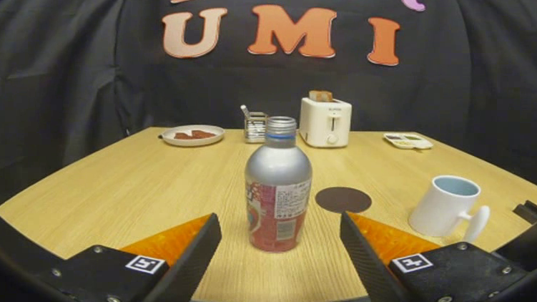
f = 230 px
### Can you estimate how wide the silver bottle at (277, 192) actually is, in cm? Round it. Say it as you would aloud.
Six centimetres.

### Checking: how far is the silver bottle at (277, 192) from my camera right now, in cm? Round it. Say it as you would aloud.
Twenty centimetres.

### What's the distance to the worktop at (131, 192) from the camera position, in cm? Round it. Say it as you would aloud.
Thirty-three centimetres.

